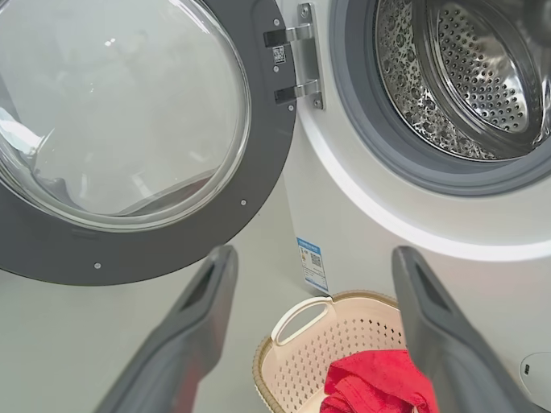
Of the spot at pixel (205, 70) and the steel drum seen at (477, 54), the one farther from the camera is the steel drum seen at (477, 54).
The distance between the lens and the spot at pixel (543, 218) is 38.7 centimeters.
In camera coordinates, the spot at pixel (207, 226) has a depth of 52.8 centimeters.
As for the spot at pixel (27, 263) and the spot at pixel (395, 149), the farther away is the spot at pixel (395, 149).
The spot at pixel (97, 59) sits 40.2 centimeters from the camera.
The spot at pixel (265, 1) appears at a camera distance of 47.4 centimeters.
The distance from the spot at pixel (543, 218) to the steel drum seen at (477, 54) is 39.8 centimeters.
